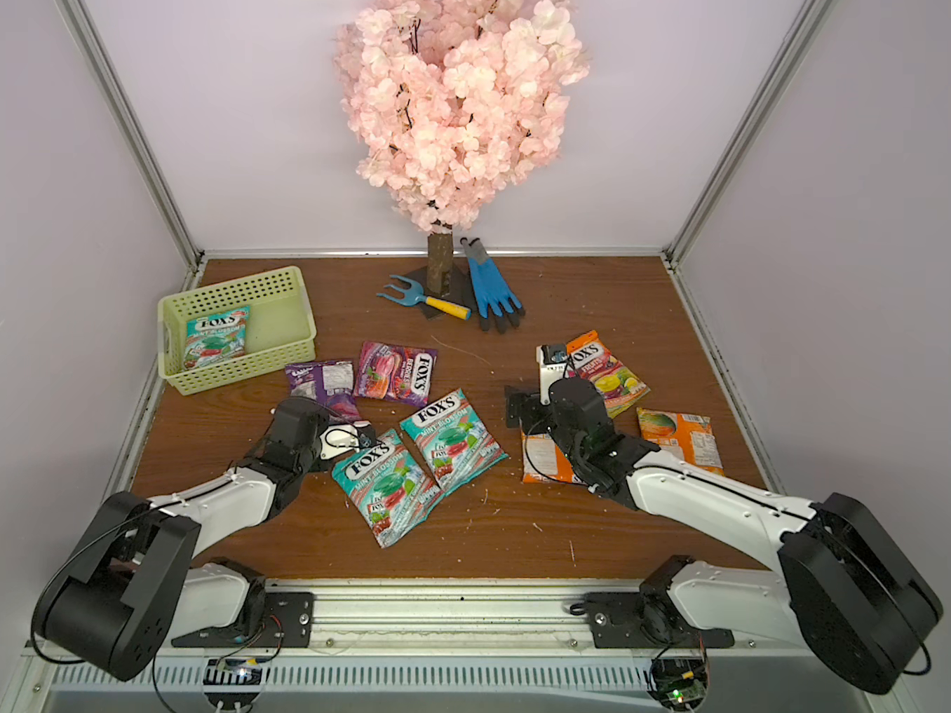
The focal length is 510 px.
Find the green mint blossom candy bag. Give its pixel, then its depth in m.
(454, 444), 0.906 m
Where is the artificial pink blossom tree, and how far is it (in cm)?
(459, 71), 66.2 cm
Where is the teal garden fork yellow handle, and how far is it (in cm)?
(410, 299), 114.1 cm
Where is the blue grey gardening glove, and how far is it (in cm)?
(493, 300), 111.3 cm
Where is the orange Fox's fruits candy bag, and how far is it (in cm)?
(620, 391), 97.6 cm
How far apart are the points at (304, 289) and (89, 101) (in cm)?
51.2
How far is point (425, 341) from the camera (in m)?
1.080
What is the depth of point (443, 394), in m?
0.975
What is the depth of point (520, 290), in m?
1.153
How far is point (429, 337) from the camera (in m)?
1.085
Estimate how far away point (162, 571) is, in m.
0.434
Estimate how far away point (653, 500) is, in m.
0.585
